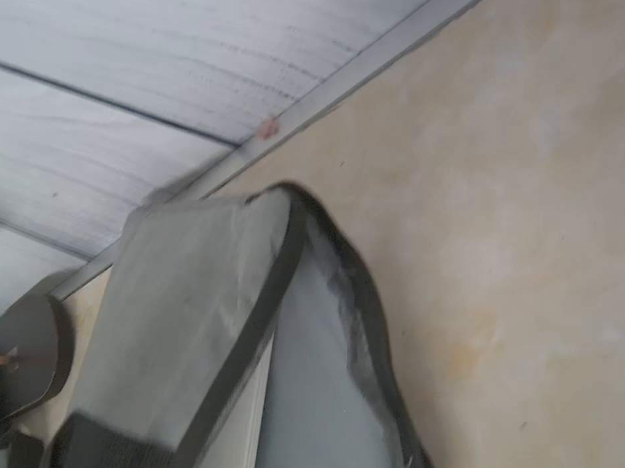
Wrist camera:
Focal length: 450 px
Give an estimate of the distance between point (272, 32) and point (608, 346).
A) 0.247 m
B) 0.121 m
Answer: A)
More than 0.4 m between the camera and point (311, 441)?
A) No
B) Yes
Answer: A)
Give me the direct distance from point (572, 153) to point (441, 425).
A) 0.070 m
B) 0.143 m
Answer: B)
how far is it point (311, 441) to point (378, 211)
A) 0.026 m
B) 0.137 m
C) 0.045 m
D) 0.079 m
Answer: B)
